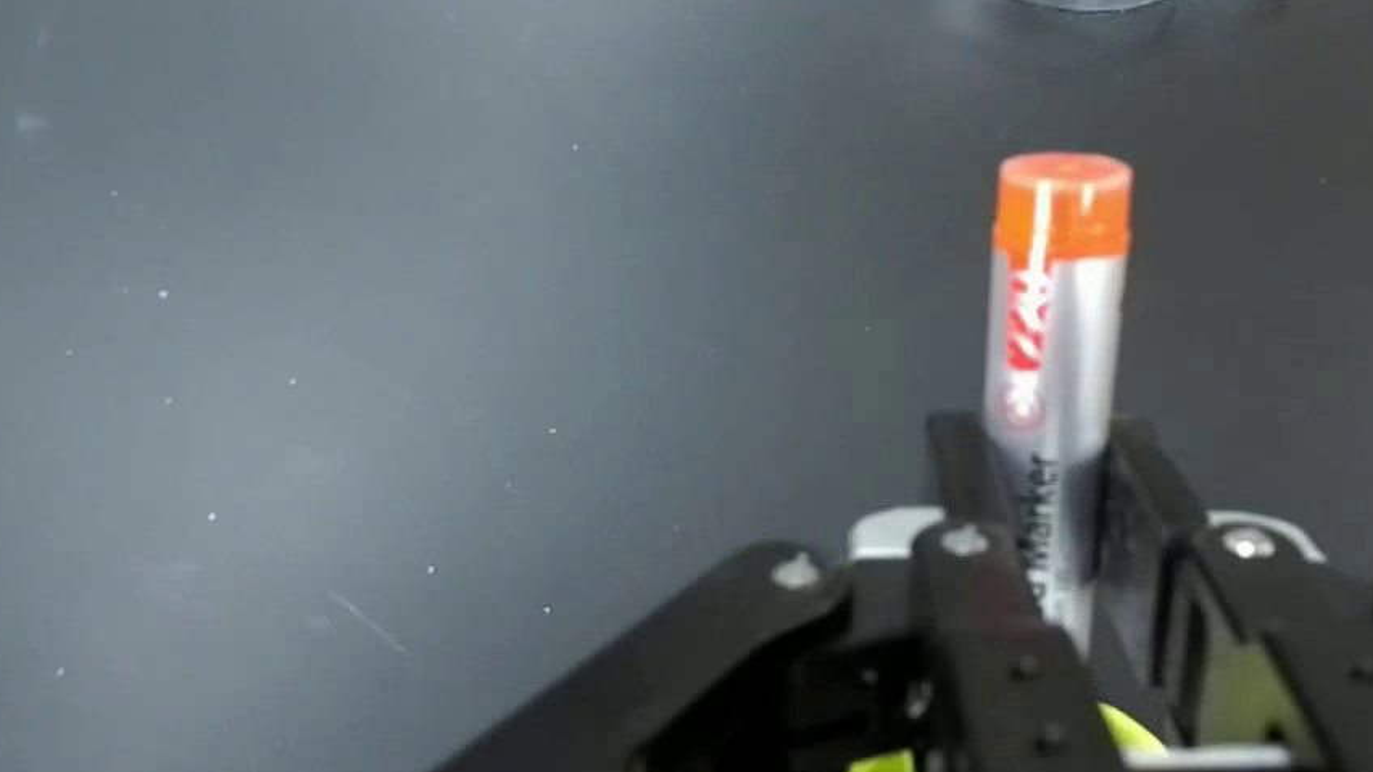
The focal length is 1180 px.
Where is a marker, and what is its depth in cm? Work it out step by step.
Pixel: (1056, 332)
Edges: (984, 395), (1112, 405)
Apparent size = sqrt((1112 - 984)**2 + (405 - 395)**2) = 128 px
Physical size ~ 1.7 cm
Distance = focal length * physical size / apparent size = 1180 * 1.7 / 128 = 15.7 cm
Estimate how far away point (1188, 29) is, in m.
0.449
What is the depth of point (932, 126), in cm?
40.4
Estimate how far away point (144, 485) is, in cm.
30.2
